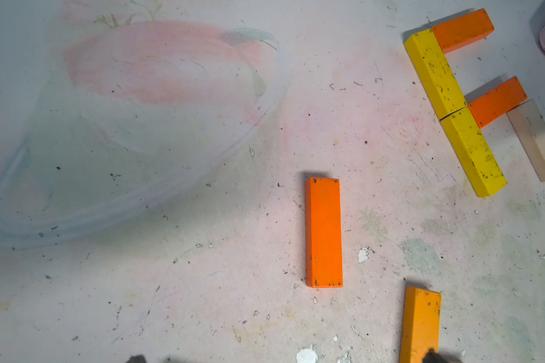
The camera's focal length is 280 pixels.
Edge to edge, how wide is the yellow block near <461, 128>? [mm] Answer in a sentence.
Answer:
My estimate is 32 mm.
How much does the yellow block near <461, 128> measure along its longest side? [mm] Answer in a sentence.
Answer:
I'd say 88 mm.
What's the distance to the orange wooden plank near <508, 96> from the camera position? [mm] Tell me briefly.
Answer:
Depth: 312 mm.
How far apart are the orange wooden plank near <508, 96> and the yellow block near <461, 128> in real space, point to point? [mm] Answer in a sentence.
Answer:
I'd say 81 mm.
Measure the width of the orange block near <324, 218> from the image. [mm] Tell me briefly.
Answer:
Approximately 31 mm.
